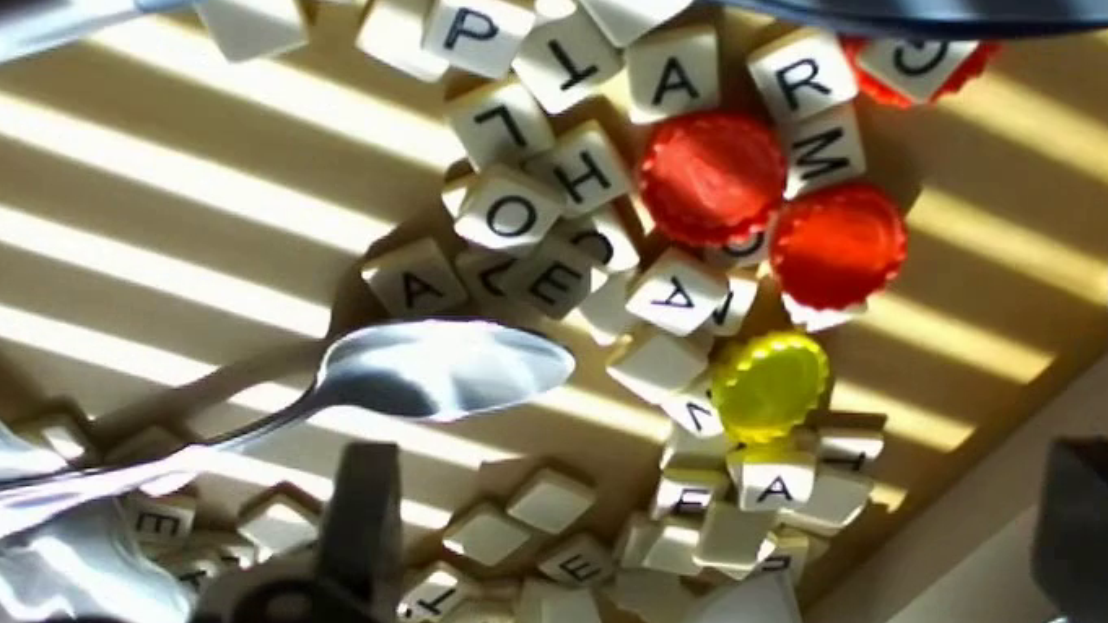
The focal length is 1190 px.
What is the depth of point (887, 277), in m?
0.28
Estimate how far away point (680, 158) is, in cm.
25.5
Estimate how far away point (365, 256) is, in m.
0.28
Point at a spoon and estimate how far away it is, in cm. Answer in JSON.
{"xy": [440, 371], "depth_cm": 28.5}
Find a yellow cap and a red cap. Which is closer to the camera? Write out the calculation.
Yellow cap: pixel (765, 371), depth ≈ 29.3 cm
Red cap: pixel (715, 165), depth ≈ 25.5 cm
Comparison: 25.5 < 29.3
Answer: red cap
